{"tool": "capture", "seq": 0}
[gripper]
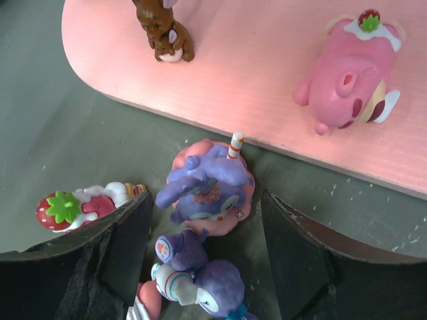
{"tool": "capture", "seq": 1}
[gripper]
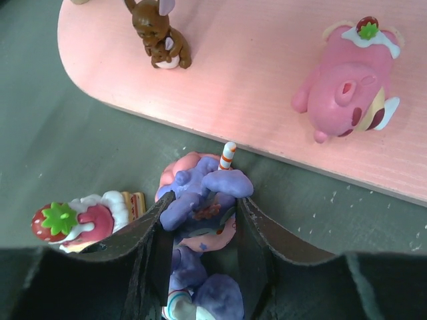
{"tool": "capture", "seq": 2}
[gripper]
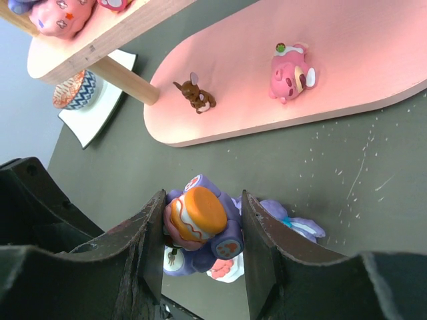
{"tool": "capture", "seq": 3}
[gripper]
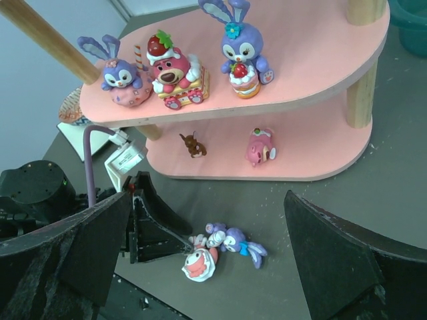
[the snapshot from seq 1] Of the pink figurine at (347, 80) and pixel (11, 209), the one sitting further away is pixel (11, 209).
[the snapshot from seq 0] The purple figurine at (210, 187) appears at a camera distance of 12.3cm.
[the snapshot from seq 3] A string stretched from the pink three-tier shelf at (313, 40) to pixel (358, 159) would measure 20.1cm.
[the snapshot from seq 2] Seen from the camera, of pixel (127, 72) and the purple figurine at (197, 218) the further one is pixel (127, 72).
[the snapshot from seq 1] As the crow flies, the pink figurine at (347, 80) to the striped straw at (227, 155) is 6.4cm.
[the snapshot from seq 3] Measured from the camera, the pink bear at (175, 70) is 24.5cm away.
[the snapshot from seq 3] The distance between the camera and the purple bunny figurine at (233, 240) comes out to 35.9cm.
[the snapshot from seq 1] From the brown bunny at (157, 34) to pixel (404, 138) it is 14.4cm.
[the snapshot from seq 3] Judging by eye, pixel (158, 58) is 23.8cm from the camera.
